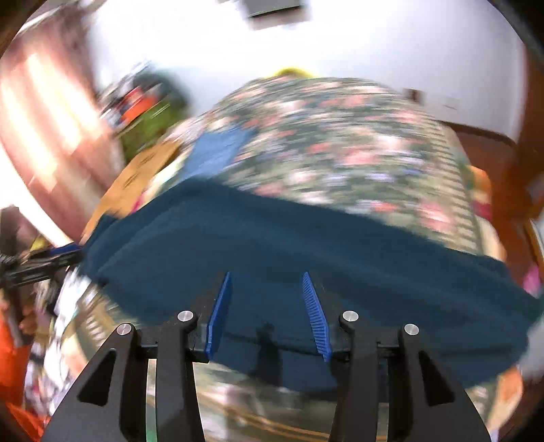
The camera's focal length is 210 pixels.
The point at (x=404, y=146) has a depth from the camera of 31.6 cm.
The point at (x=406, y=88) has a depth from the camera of 101.8 cm.
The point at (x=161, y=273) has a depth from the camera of 23.8 cm.
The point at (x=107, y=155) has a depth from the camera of 128.3 cm.
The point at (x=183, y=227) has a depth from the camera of 28.5 cm.
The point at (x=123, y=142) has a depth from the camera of 136.9 cm.
